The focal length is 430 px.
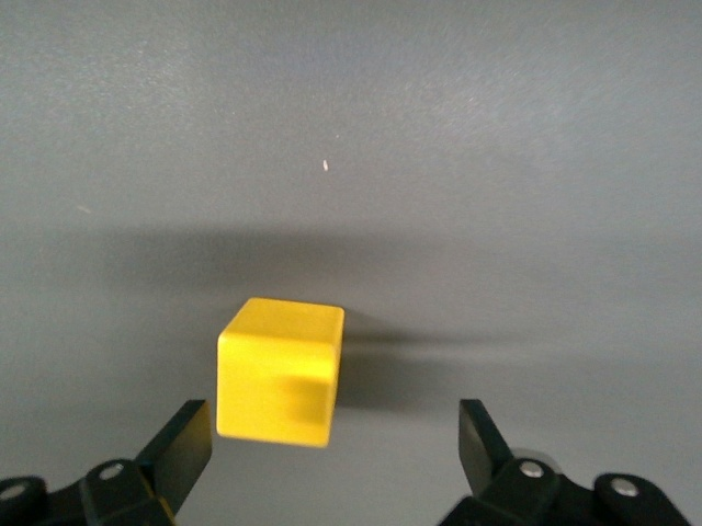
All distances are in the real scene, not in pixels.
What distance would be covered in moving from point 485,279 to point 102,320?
20.3 cm

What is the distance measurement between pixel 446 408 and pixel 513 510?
0.15 m

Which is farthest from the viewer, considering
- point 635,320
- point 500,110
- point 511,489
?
point 635,320

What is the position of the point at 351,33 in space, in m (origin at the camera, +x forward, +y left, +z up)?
(0.192, 0.001, 0.105)

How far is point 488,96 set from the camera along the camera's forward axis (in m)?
0.20

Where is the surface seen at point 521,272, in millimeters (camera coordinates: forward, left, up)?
(214, -85, -4)

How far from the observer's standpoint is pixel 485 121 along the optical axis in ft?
0.65

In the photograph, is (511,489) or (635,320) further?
(635,320)

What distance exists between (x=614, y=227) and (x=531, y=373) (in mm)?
86

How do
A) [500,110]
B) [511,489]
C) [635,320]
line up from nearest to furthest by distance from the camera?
[511,489] < [500,110] < [635,320]

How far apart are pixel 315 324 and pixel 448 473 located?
12.7 centimetres

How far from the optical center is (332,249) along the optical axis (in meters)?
0.21

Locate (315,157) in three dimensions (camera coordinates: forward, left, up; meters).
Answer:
(0.204, 0.019, 0.052)

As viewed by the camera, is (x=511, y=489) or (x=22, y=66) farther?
(x=22, y=66)

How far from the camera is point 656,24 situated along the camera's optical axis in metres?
0.19

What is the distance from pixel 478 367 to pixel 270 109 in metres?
0.17

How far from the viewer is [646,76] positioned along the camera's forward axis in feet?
0.63

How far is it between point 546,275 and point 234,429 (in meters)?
0.17

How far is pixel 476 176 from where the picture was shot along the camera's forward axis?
204mm

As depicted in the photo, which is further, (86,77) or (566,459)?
(566,459)

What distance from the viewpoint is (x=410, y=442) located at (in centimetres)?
23.8

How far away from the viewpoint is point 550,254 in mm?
212

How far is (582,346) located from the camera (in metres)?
0.22
